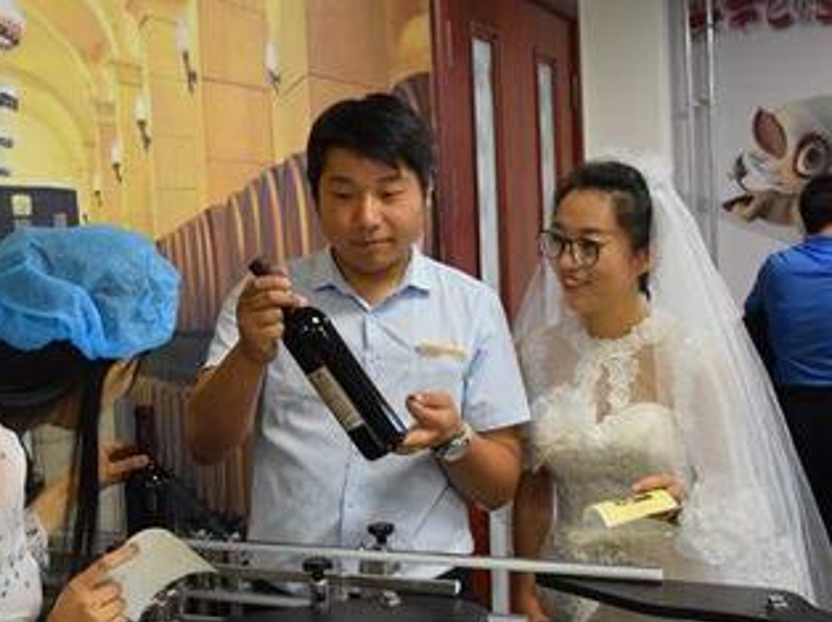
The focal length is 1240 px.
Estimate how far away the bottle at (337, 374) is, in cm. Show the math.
Endpoints: (288, 308), (391, 453)
Real span ≈ 24.2 cm
Span in the image = √((391 - 288)² + (453 - 308)²) = 178 px
Depth = focal length · real span / span in the image = 1240 · 24.2 / 178 = 168.6 cm
